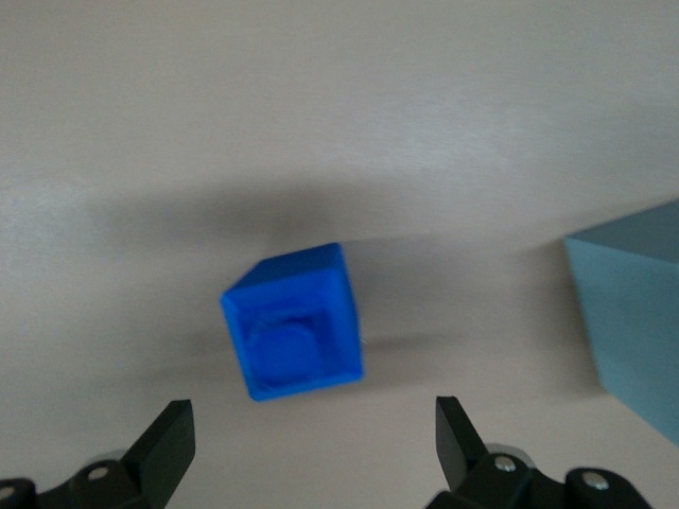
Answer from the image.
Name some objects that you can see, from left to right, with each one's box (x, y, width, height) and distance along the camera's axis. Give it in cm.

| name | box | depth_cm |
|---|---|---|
| blue plastic cube | [221, 243, 142, 158] | 15.4 |
| blue plastic cube | [565, 201, 114, 244] | 17.2 |

